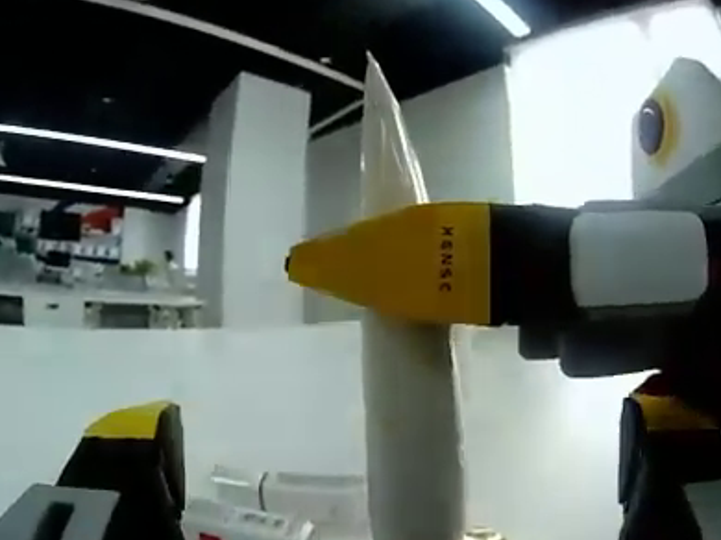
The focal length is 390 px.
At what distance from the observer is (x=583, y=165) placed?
214.5cm

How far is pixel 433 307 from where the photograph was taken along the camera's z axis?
3.11 inches

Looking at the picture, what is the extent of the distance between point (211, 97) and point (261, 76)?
2.250 feet

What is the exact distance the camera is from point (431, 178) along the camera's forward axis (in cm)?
296.2

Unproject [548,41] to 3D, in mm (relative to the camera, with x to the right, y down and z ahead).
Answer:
(1348, -1640, 2250)

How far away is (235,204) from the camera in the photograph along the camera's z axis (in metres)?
2.784

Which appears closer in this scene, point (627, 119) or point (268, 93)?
point (627, 119)

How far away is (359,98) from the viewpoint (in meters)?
3.507

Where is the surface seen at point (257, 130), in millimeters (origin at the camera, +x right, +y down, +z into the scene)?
(-830, -1080, 2888)

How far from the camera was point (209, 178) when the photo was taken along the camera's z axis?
3041 millimetres

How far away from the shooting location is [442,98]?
2905 mm

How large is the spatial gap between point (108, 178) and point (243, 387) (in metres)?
5.287

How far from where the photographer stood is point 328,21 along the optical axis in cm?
241.2

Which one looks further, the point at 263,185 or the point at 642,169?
the point at 263,185

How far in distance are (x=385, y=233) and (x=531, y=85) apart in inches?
114.09

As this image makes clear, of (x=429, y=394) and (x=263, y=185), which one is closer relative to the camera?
(x=429, y=394)

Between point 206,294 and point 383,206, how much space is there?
3066mm

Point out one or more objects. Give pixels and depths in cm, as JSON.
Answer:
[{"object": "white tube", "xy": [407, 391], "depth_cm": 9.5}]
